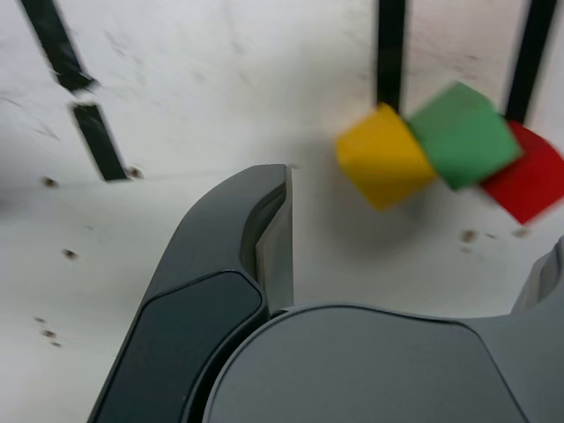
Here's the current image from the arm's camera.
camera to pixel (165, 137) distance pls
22.5 centimetres.
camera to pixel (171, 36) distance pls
19.1 centimetres.
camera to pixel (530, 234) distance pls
25.0 centimetres.
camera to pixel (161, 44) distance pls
19.4 centimetres.
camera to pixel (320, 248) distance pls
26.8 centimetres.
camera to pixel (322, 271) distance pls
28.1 centimetres.
